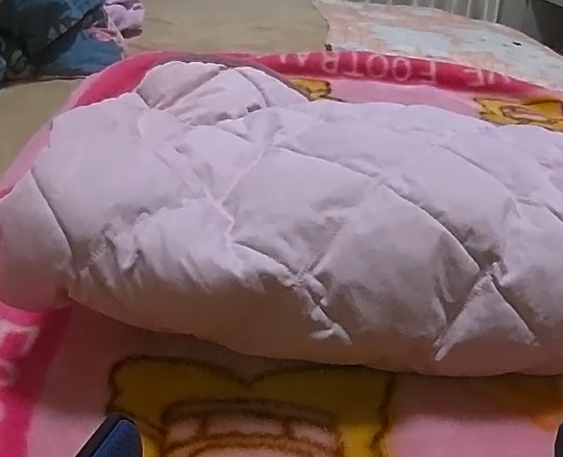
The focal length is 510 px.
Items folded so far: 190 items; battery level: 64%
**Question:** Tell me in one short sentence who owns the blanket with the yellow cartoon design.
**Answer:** The photo can't show who owns the blanket.

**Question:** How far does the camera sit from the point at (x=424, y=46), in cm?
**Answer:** I'd estimate 111.6cm.

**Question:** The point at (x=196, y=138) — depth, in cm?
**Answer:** It's about 30.9cm away.

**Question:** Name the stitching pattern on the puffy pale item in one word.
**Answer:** Quilted

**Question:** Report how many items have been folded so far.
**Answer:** 190 items

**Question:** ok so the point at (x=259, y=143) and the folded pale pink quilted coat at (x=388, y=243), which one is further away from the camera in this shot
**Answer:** I think the point at (x=259, y=143).

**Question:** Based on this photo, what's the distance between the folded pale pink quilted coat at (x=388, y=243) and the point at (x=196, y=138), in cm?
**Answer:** It comes to 14.0cm.

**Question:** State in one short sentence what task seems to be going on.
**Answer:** A puffy quilted item seems to be getting folded on a blanket.

